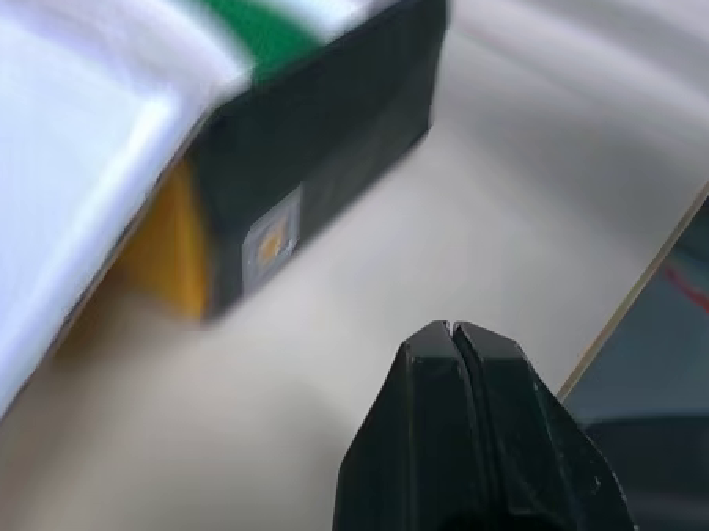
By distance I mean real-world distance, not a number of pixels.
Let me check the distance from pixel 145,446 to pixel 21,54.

9.6 cm

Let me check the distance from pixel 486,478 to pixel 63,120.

11.6 cm

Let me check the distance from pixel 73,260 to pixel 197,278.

4.6 cm

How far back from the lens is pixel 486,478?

6.1 cm

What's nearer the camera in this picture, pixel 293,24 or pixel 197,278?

Pixel 197,278

